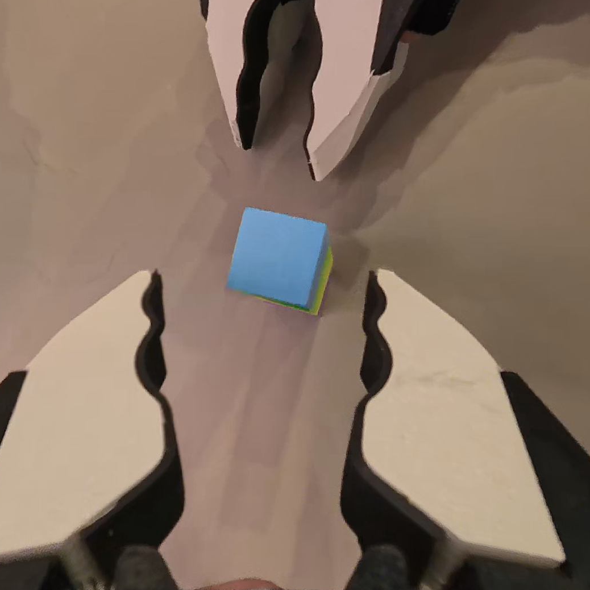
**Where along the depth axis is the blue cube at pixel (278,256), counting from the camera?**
about 14.3 centimetres

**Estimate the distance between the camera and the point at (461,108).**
about 23.1 centimetres

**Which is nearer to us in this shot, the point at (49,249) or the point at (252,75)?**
the point at (252,75)

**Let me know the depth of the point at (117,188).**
about 24.9 centimetres

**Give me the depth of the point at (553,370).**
about 21.9 centimetres

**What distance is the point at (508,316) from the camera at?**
about 22.3 centimetres

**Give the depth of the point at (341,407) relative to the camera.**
about 22.9 centimetres

